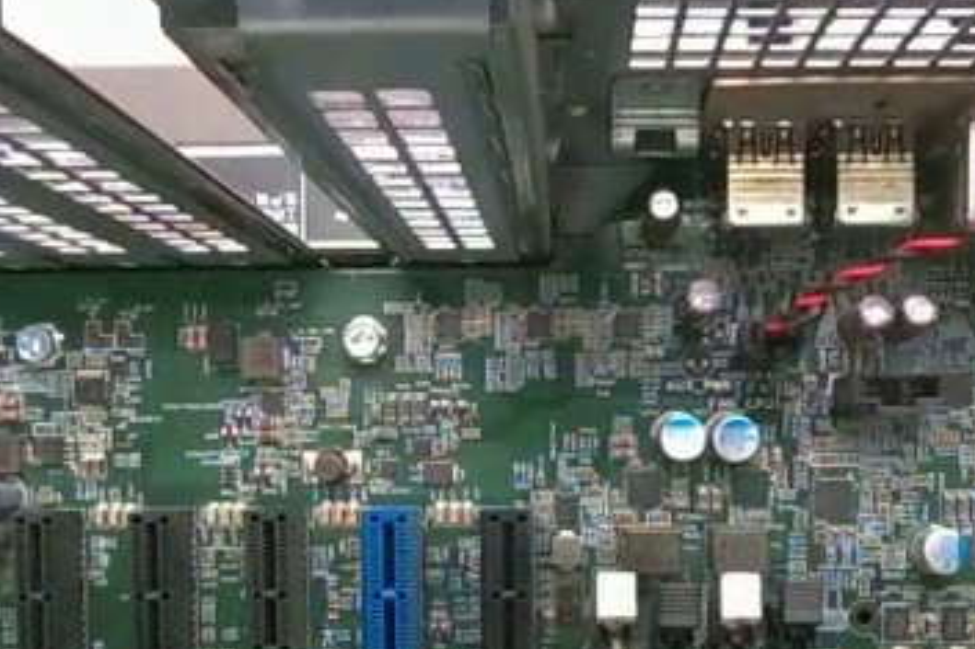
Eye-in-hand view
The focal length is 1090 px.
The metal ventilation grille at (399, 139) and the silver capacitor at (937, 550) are 4.6 inches apart.
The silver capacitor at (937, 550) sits 7.3 inches from the camera.
